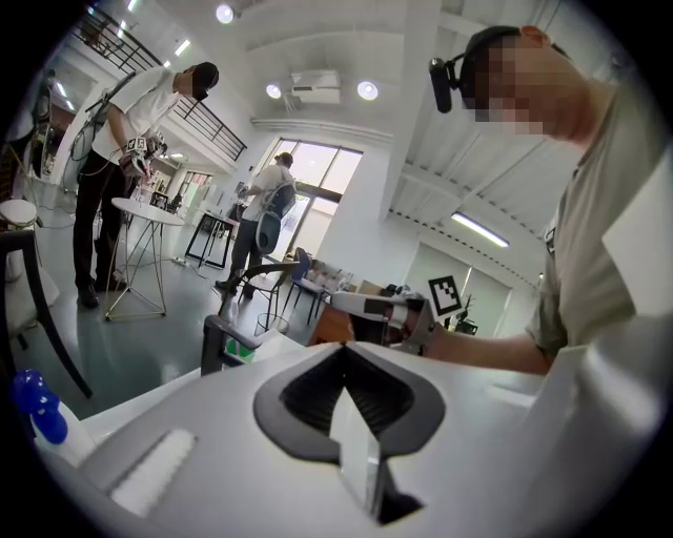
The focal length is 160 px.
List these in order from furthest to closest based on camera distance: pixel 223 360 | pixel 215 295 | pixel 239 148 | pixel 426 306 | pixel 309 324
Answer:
1. pixel 239 148
2. pixel 309 324
3. pixel 215 295
4. pixel 223 360
5. pixel 426 306

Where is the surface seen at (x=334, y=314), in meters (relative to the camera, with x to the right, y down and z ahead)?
(-0.044, 0.432, 1.439)

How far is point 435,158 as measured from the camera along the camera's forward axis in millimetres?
1702

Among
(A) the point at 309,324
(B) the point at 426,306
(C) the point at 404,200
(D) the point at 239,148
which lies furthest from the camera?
(D) the point at 239,148

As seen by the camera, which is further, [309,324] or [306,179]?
[306,179]

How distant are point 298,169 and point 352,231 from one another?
9.686 ft

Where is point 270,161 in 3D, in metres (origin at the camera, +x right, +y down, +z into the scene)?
(-2.540, -3.952, 4.966)

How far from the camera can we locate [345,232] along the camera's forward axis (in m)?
4.165

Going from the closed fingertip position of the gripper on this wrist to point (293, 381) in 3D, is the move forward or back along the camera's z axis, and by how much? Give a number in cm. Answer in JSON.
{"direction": "back", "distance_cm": 4.2}

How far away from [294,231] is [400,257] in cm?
306.8

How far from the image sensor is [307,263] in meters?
2.153

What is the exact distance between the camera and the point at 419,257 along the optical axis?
3.971m

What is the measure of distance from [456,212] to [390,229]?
195.4 cm

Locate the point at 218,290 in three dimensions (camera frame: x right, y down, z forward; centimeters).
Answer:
(-134.2, 24.9, 150.5)

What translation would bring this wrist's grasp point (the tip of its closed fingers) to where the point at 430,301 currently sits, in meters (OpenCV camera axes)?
(0.113, -0.010, 0.083)

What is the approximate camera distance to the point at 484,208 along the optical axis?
190.7 centimetres

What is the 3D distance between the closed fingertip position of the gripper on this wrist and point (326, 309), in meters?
1.380

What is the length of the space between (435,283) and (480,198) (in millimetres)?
2852

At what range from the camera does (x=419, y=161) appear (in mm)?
1907

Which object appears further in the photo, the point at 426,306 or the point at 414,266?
the point at 414,266

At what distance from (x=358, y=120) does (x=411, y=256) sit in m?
4.313

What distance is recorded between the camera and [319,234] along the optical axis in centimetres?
446.6

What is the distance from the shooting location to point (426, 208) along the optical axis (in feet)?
9.971

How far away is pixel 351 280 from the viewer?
4090 millimetres

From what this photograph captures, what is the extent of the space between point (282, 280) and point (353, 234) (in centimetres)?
306.5

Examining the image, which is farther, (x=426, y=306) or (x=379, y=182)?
(x=379, y=182)

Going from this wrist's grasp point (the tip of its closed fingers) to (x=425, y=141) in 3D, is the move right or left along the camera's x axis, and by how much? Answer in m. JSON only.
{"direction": "right", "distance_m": 1.048}
